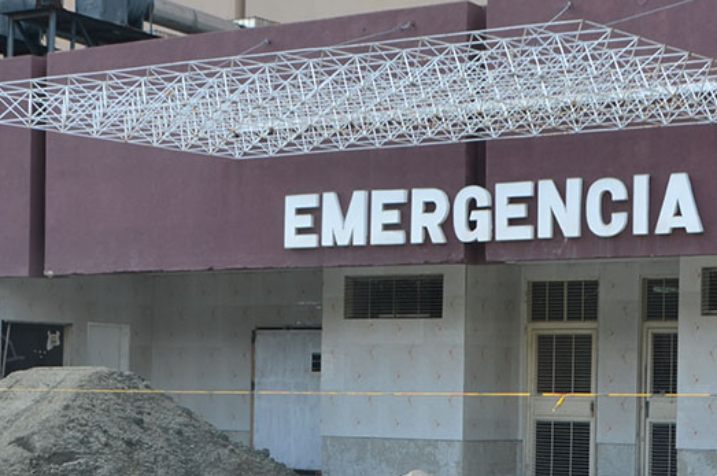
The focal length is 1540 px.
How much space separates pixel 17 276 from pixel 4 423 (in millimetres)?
5394

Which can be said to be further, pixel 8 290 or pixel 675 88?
pixel 8 290

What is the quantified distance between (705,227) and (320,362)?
30.6 feet

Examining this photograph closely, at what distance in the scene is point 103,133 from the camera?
2313 centimetres

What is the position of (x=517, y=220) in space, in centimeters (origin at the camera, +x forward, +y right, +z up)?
(2112, 216, 23)

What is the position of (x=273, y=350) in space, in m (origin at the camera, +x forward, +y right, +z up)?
(27.59, -1.53, -2.02)

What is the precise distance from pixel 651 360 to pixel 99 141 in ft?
30.8

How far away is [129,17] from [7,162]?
14.0ft

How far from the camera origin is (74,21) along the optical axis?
27855 millimetres

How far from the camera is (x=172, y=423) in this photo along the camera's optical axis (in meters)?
21.8

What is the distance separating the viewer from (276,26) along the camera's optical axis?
76.2ft

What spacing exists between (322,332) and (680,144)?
7266 millimetres

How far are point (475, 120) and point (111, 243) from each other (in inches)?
278

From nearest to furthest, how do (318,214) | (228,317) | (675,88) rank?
(675,88)
(318,214)
(228,317)

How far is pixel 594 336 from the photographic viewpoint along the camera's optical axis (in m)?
23.6

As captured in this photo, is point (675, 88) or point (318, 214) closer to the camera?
point (675, 88)

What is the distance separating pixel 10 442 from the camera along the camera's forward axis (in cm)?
2002

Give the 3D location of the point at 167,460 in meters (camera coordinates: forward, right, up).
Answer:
(20.74, -2.60, -3.02)

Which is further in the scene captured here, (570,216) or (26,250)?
(26,250)

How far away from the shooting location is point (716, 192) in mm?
19750

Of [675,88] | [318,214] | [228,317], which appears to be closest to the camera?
[675,88]

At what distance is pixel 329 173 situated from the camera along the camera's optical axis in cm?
2276

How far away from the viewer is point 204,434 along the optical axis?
22.1 metres
